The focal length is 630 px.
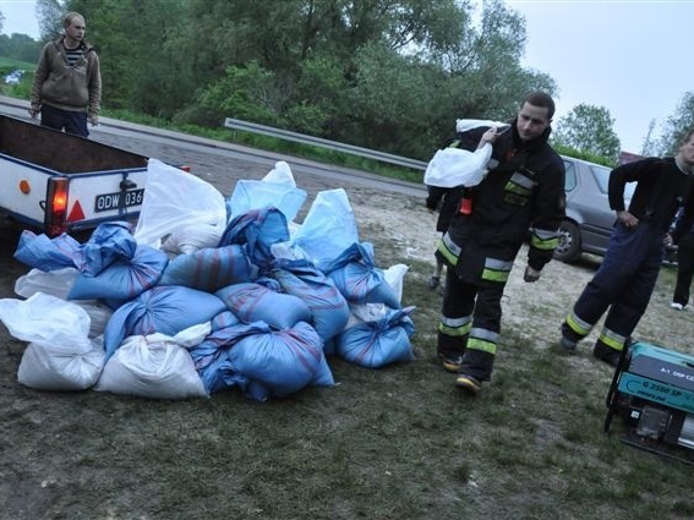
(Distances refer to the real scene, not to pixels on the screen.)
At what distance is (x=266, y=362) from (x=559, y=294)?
16.2 ft

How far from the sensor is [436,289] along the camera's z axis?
19.6 ft

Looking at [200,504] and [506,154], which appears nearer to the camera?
[200,504]

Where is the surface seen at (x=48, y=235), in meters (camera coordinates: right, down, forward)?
(-1.94, -0.16, 4.03)

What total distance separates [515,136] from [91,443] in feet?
9.24

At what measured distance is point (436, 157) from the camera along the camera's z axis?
12.7 feet

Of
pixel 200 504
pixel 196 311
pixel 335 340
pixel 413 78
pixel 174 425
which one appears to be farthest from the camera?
pixel 413 78

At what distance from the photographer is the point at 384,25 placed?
2530 cm

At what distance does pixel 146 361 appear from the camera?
3.08 metres

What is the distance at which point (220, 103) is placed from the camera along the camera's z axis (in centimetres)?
2359

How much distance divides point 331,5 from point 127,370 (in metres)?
24.6

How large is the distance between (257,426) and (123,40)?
3856 cm

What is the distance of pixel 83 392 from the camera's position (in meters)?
3.09

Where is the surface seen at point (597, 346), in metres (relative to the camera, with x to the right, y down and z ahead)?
(2.03, 0.70, 5.12)

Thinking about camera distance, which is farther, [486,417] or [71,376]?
[486,417]

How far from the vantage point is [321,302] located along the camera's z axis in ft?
12.5

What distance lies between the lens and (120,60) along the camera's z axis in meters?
36.8

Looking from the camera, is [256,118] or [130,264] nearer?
[130,264]

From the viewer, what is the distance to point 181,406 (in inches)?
122

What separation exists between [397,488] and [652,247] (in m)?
3.10

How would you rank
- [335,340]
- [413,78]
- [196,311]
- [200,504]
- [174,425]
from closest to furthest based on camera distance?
1. [200,504]
2. [174,425]
3. [196,311]
4. [335,340]
5. [413,78]

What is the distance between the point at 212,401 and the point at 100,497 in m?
0.86

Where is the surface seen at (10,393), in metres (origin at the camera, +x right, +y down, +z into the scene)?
(-1.61, 0.64, 2.97)
